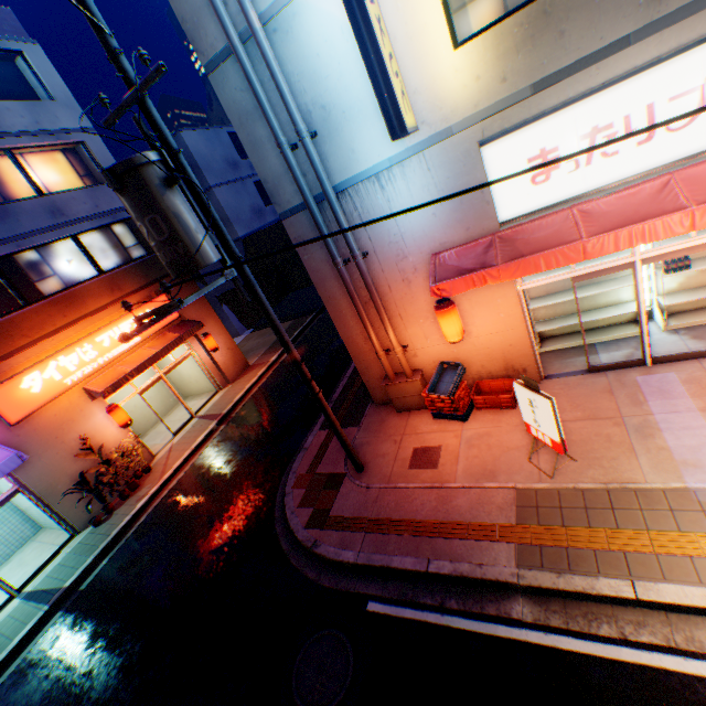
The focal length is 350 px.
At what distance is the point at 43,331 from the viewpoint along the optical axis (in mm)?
11484

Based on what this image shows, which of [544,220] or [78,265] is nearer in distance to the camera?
[544,220]

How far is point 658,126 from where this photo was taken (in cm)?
245

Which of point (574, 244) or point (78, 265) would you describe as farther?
point (78, 265)

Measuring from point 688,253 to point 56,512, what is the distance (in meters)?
17.5

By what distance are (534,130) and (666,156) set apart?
206 centimetres

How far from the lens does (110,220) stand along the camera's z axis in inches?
551

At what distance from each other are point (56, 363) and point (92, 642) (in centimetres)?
826

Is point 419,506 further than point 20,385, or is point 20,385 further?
point 20,385

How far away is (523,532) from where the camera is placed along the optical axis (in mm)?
5648

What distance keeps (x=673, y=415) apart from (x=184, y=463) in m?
13.9

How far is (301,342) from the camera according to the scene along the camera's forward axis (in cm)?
1903

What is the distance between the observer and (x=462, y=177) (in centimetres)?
654

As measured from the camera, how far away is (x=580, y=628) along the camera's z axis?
455cm

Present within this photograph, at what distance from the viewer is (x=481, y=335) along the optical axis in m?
8.14

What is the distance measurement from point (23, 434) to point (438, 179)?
44.9ft

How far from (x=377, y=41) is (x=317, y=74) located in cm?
170

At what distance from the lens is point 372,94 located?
20.7 feet

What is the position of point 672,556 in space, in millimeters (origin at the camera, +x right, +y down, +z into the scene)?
(4159, 2651, 4598)

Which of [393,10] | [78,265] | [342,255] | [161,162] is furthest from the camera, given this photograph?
[78,265]

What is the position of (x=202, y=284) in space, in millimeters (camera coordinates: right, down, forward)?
(-10337, -4733, 24234)

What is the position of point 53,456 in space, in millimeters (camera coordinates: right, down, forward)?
(-9598, 3305, 11312)

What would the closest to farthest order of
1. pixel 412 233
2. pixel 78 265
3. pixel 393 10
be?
1. pixel 393 10
2. pixel 412 233
3. pixel 78 265
